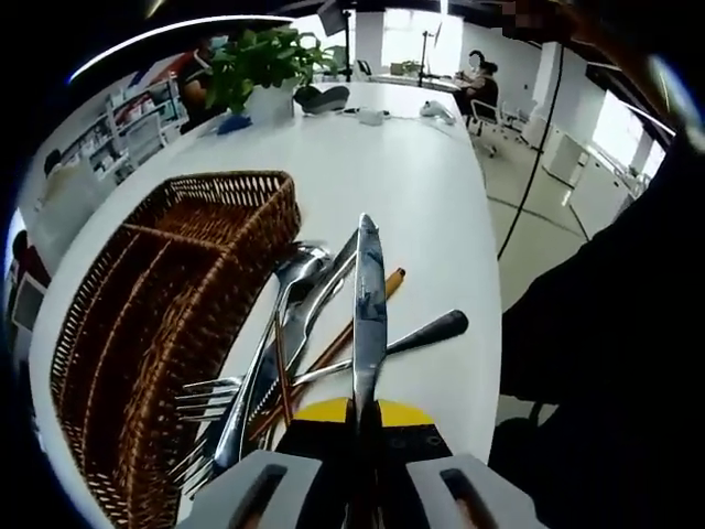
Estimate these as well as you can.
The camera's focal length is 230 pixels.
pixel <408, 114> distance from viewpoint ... 20.4 inches
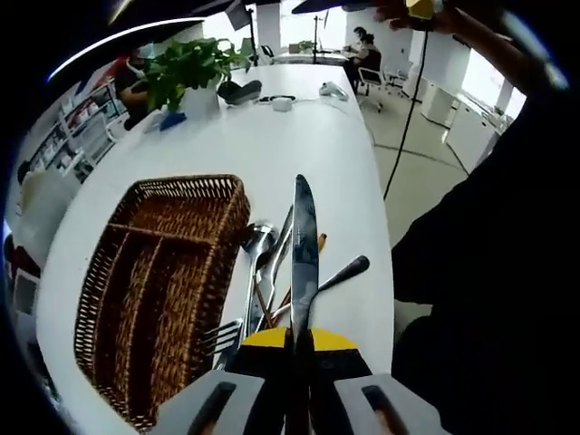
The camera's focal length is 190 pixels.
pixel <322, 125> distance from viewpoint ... 15.9 inches
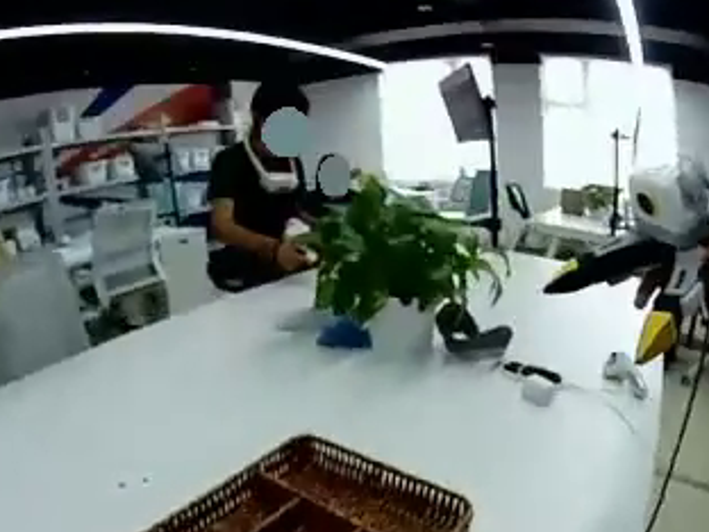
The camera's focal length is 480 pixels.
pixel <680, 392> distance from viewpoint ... 89.5 inches
